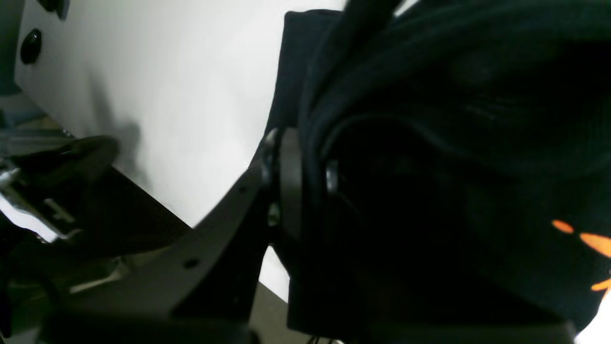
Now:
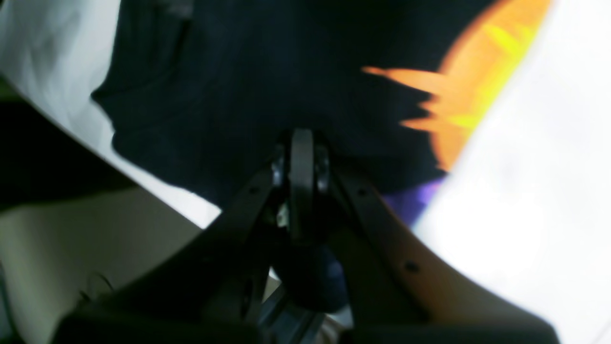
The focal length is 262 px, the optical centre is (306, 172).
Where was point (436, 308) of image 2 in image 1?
on the gripper
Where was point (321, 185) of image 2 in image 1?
on the gripper
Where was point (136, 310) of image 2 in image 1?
on the gripper
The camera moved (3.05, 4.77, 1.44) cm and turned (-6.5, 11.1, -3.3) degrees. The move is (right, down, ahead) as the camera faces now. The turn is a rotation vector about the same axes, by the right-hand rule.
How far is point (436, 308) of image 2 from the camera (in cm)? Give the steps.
Same point in image 1: it moves with the camera, so can't triangulate
Depth by eye ≈ 4.8 cm
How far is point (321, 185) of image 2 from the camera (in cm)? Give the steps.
Same point in image 1: it moves with the camera, so can't triangulate
Depth by eye ≈ 9.1 cm
